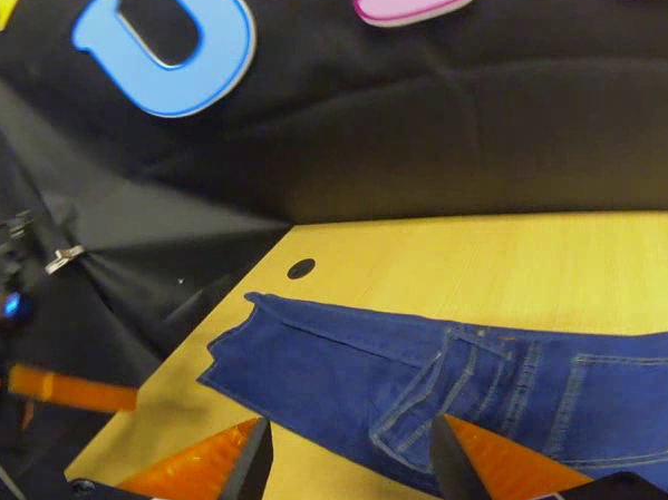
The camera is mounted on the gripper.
Between pixel (x=187, y=40) and pixel (x=322, y=391), the nearer to the camera turns out to be pixel (x=322, y=391).
In this photo, of pixel (x=245, y=196) and pixel (x=128, y=453), the more distant one is pixel (x=245, y=196).
Seen from the camera, pixel (x=532, y=174) lies at a depth of 37.6 cm.
The vector from pixel (x=187, y=40) to pixel (x=322, y=391) has a length of 54.6 cm.
Between pixel (x=128, y=453) and pixel (x=518, y=482), the distance is 50.0 cm.
Along the camera's viewing axis, pixel (x=518, y=482) is 7.6 cm out.
The distance of pixel (x=241, y=479) from pixel (x=245, y=196) is about 61.2 cm.
